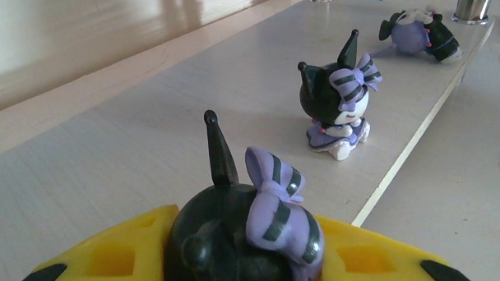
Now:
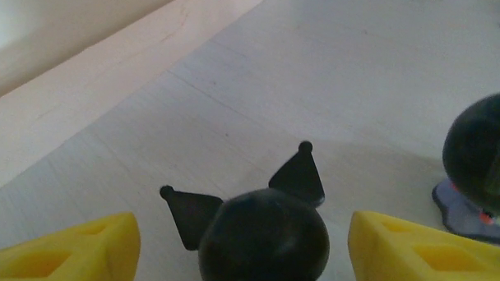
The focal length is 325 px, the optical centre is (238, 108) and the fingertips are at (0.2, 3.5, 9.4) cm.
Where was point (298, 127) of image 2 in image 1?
[234, 106]
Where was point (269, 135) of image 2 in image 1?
[216, 110]
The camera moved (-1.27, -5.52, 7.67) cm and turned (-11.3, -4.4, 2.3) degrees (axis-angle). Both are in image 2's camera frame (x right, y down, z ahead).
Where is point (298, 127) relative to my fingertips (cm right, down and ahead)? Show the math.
Same point in image 1: (234, 106)
Lens distortion: small
With the camera's turn undone = (234, 106) rotated by (11.3, 4.4, -2.3) degrees = (258, 41)
Disparity in y = 41 − 127 = -86 px
Pixels from centre = 41 − 108 = -67 px
Depth = (focal length × move down − pixels from centre × move ahead) ÷ disparity = (325 × (-5.52) − (-67) × 7.67) ÷ (-86) = (-1794 − (-513.89)) ÷ (-86) = -1280.11 ÷ (-86) = 14.9 cm
Right of the camera = (x − centre x) × depth ÷ focal length = (298 − 238) × 14.9 ÷ 325 = 2.8 cm
Down from the camera = (y − centre y) × depth ÷ focal length = (127 − 108) × 14.9 ÷ 325 = 0.9 cm
From the fingertips = (right, down, depth) − fingertips = (2.8, 0.9, 14.9) − (0.2, 3.5, 9.4) = (2.6, -2.6, 5.5) cm
Would closing now pinch that exact spot? no
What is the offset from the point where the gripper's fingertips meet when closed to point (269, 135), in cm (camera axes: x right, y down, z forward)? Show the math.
Same point in image 1: (216, 110)
Lens distortion: small
With the camera's turn undone = (216, 110) rotated by (11.3, 4.4, -2.3) degrees = (240, 46)
Disparity in y = 46 − 135 = -89 px
Pixels from centre = 46 − 108 = -62 px
Depth = (focal length × move down − pixels from centre × move ahead) ÷ disparity = (325 × (-5.52) − (-62) × 7.67) ÷ (-89) = (-1794 − (-475.54)) ÷ (-89) = -1318.46 ÷ (-89) = 14.8 cm
Right of the camera = (x − centre x) × depth ÷ focal length = (269 − 238) × 14.8 ÷ 325 = 1.4 cm
Down from the camera = (y − centre y) × depth ÷ focal length = (135 − 108) × 14.8 ÷ 325 = 1.2 cm
From the fingertips = (right, down, depth) − fingertips = (1.4, 1.2, 14.8) − (0.2, 3.5, 9.4) = (1.2, -2.3, 5.4) cm
Would closing now pinch that exact spot? no
